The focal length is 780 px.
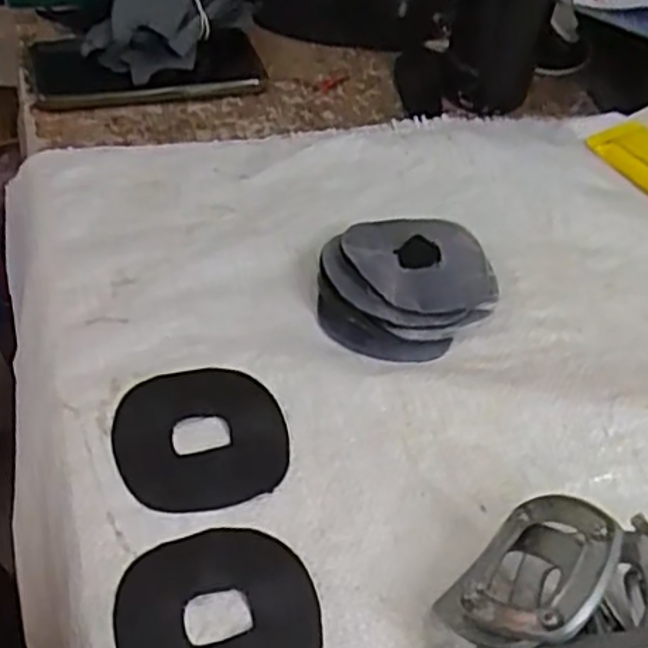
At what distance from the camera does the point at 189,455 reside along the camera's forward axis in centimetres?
36.3

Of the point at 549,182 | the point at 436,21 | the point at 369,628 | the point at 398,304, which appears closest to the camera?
the point at 369,628

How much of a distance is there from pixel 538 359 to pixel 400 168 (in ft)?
0.567

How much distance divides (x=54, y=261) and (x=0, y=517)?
2.294ft

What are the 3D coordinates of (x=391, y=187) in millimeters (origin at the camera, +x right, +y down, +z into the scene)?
(44, -89, 521)

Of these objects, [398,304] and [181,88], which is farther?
[181,88]

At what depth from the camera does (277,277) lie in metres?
0.454

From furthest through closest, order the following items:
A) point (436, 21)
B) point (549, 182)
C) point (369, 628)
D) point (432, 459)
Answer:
point (436, 21), point (549, 182), point (432, 459), point (369, 628)

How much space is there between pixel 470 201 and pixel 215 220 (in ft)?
0.541

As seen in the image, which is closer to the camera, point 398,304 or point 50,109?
point 398,304

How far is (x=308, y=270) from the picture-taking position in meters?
0.457

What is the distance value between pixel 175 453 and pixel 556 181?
1.036ft

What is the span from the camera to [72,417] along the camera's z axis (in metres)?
0.373

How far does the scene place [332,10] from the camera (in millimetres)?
680

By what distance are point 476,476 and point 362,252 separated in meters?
0.140

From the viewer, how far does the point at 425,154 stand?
542 mm

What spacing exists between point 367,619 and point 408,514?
0.057 meters

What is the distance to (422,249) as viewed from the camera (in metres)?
0.452

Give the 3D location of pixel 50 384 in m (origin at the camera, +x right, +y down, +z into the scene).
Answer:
(-0.139, 0.031, 0.388)

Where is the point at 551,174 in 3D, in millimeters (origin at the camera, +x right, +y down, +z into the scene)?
(149, -98, 534)

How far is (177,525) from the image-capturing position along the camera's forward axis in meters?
0.339

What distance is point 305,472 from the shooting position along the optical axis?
0.369 metres

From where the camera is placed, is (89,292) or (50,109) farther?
(50,109)
